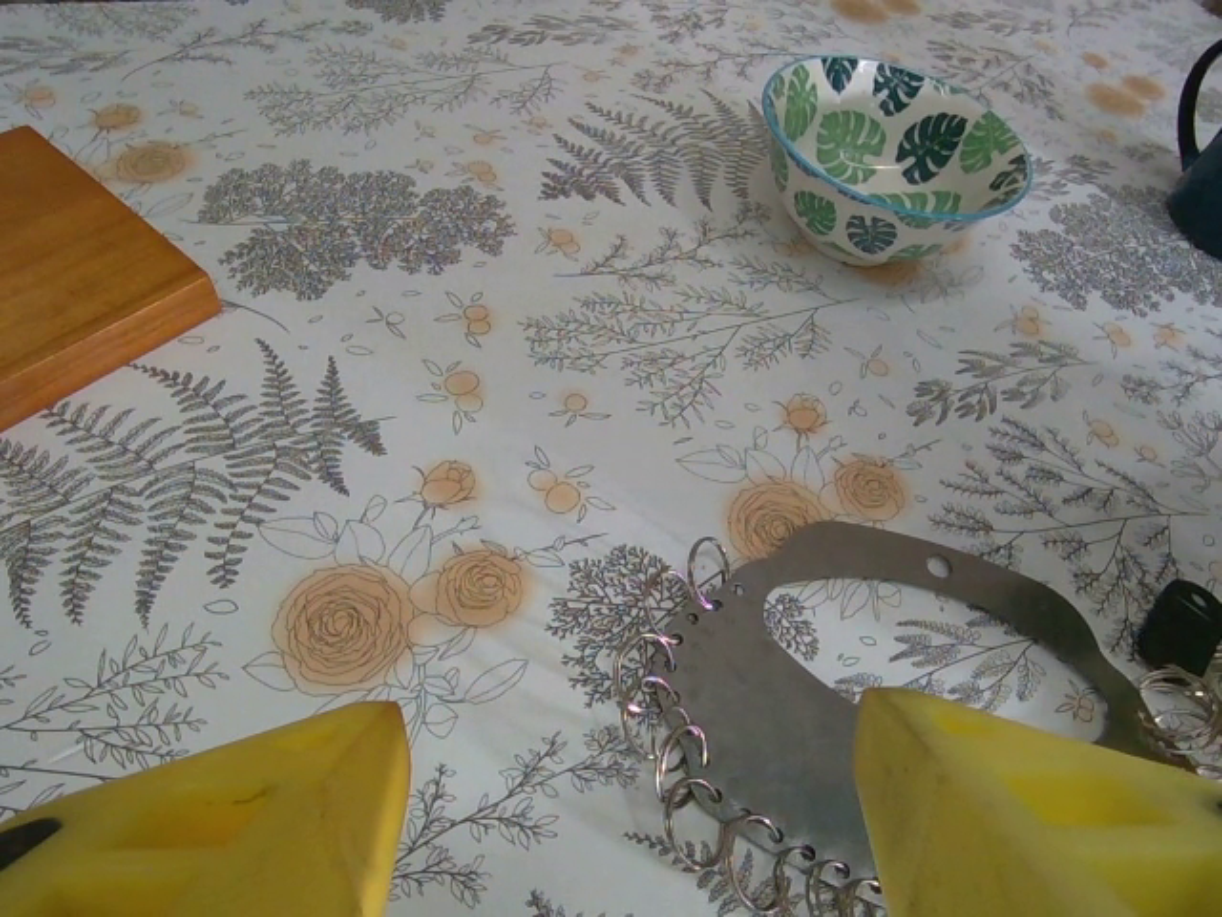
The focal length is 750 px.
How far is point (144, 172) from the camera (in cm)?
32.0
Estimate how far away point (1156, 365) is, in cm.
34.4
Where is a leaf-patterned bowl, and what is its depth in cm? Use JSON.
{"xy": [892, 161], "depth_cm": 37.5}
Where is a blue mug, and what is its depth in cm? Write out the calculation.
Location: (1194, 205)
Endpoints: (1194, 65), (1194, 243)
Span in the image = 243 - 65 = 178 px
True span ≈ 9.9 cm
Depth = focal length · true span / span in the image = 750 · 9.9 / 178 = 41.7 cm
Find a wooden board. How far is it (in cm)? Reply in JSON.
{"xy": [96, 287], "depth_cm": 25.8}
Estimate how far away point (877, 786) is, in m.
0.087
